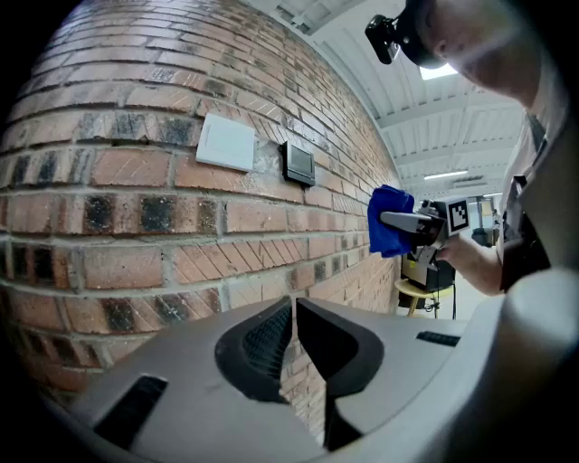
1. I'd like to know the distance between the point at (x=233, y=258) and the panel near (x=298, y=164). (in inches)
9.0
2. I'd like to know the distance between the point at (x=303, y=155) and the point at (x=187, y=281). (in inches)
12.6
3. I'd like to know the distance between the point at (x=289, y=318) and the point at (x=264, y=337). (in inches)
1.2
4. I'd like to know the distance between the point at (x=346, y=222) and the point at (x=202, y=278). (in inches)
16.8
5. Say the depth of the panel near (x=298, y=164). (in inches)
11.0
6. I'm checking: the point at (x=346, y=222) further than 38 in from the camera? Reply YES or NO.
NO.
